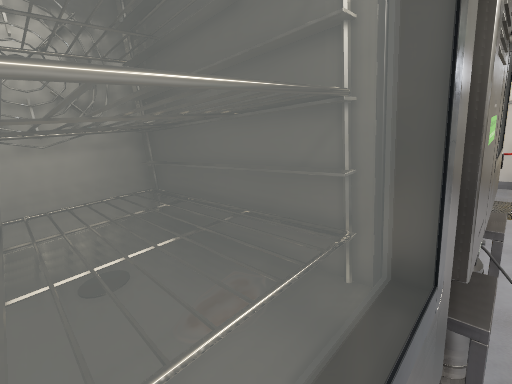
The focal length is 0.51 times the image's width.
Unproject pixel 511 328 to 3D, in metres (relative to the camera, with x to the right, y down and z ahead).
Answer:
(1.346, 0.719, 1.346)

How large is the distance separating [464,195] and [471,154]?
0.076 meters

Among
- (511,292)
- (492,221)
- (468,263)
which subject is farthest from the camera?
(511,292)

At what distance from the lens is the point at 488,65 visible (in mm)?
414

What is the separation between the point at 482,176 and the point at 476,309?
0.327m

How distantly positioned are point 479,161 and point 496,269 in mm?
798

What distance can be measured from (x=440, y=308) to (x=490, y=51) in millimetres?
417

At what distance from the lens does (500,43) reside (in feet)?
1.473

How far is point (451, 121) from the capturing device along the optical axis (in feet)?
0.647

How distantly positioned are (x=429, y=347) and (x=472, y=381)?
1.711ft

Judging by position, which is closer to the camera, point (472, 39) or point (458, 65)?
point (458, 65)

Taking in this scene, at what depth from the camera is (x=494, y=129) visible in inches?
21.95

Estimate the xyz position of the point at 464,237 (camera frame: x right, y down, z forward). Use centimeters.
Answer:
(40.0, 8.7, 49.0)

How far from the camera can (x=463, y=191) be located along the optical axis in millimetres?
475

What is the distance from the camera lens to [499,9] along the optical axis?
39.3cm

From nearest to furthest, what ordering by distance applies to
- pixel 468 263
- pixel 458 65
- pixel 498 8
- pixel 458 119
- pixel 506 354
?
pixel 458 65 → pixel 458 119 → pixel 498 8 → pixel 468 263 → pixel 506 354

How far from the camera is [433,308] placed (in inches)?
8.93

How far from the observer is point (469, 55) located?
0.765 feet

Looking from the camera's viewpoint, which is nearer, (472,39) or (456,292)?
(472,39)

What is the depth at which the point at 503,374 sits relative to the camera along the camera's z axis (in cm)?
111.9

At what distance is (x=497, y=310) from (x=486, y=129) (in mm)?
1643

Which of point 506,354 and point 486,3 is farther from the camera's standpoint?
point 506,354

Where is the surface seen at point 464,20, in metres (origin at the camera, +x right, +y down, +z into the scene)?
(0.157, -0.129, 0.192)
